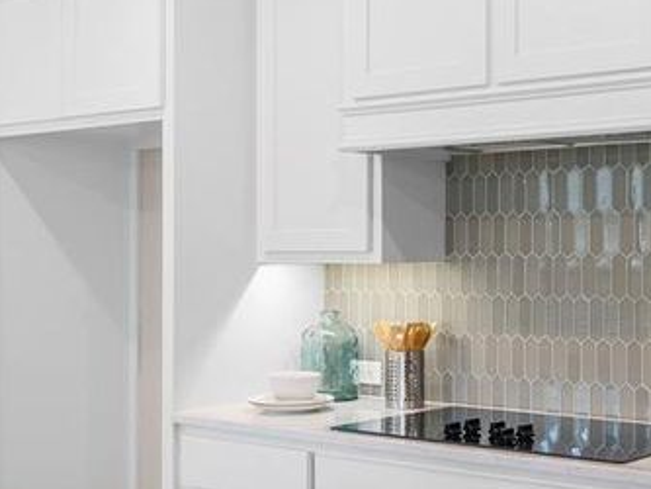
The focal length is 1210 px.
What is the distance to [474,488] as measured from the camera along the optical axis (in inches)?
115

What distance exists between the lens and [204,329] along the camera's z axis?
149 inches

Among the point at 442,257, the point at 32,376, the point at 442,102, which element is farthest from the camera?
the point at 32,376

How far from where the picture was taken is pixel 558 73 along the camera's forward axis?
2.91m

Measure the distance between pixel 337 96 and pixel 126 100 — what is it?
26.9 inches

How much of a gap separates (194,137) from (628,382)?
1.48m

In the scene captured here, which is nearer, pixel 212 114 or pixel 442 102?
pixel 442 102

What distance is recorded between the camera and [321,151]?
144 inches

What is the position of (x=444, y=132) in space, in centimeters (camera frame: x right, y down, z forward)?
(31, -29, 315)

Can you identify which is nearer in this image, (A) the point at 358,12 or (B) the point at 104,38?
(A) the point at 358,12

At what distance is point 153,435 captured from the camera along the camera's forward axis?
4.60 m

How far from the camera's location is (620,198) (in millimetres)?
3318

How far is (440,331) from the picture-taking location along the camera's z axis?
3781mm

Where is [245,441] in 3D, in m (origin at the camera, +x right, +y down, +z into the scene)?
(-0.23, 0.57, 3.51)

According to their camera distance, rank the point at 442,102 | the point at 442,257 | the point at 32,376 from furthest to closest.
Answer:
1. the point at 32,376
2. the point at 442,257
3. the point at 442,102

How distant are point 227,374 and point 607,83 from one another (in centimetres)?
161

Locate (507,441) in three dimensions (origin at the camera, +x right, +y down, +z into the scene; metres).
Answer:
(0.45, 0.49, 2.97)

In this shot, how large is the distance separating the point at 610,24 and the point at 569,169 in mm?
695

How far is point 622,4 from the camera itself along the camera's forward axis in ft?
9.18

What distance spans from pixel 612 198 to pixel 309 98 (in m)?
0.97

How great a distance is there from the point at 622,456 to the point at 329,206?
4.20 feet

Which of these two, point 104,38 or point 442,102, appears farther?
point 104,38

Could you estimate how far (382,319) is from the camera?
3.97m
